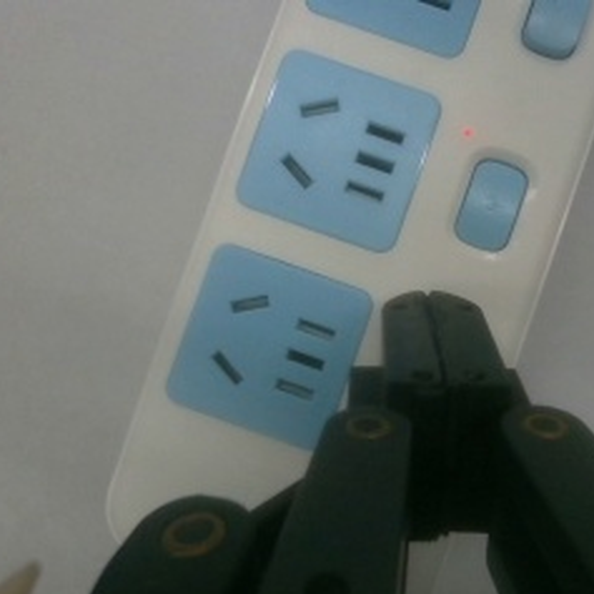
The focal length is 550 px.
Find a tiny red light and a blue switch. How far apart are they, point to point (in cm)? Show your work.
Tiny red light: at (469, 131), depth ~ 11.0 cm
Blue switch: at (492, 204), depth ~ 11.0 cm
Difference in the image plane ~ 1.6 cm
Depth difference = 11.0 - 11.0 = 0.0 cm
Straight-line distance = sqrt(difference in the image plane**2 + depth difference**2) = sqrt(1.6**2 + 0.0**2) = 1.6 cm
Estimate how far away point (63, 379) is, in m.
0.14
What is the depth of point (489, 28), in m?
0.11
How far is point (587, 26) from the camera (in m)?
0.11
